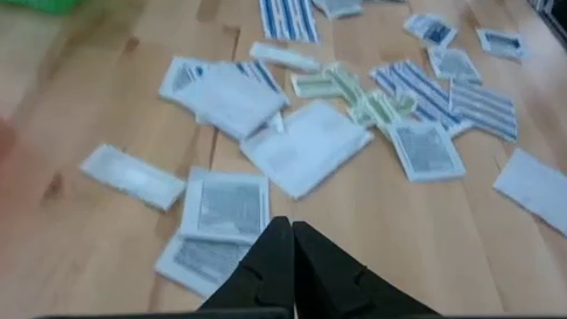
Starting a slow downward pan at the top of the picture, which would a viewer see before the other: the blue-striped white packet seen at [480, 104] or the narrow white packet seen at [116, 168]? the blue-striped white packet
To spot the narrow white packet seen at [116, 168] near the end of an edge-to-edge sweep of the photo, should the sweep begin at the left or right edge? right
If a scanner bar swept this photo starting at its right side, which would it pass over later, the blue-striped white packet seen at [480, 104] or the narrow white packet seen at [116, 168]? the narrow white packet
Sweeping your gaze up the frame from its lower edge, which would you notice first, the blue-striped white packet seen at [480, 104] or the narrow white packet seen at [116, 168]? the narrow white packet
